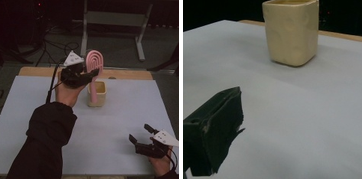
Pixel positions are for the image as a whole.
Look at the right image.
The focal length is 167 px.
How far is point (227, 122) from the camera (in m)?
0.08
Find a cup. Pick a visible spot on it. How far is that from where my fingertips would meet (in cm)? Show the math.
Where the fingertips would meet: pixel (308, 96), depth ≈ 11.2 cm
Cup: pixel (292, 30), depth ≈ 27.4 cm
Forward = object depth − fingertip depth = 27.4 − 11.2 = 16.2 cm
Right of the fingertips ≈ -1.3 cm
Down from the fingertips ≈ -9.9 cm
Distance = √(forward² + right² + down²) = √(16.2² + (-1.3)² + (-9.9)²) = 19.0 cm
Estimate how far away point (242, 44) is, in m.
0.43
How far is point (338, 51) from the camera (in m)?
0.37
